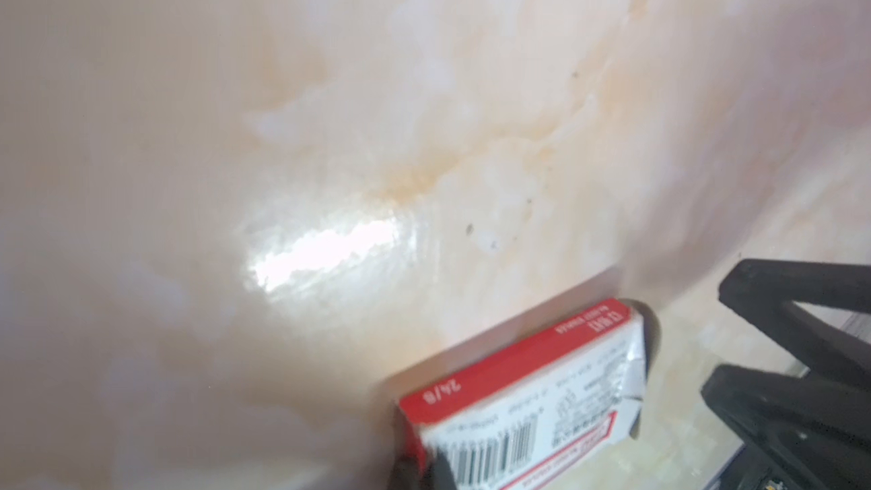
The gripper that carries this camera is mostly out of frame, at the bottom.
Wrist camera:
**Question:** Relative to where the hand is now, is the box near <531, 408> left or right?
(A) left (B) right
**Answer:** (B) right

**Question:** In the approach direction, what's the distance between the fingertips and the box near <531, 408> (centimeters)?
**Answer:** 1.0 centimeters

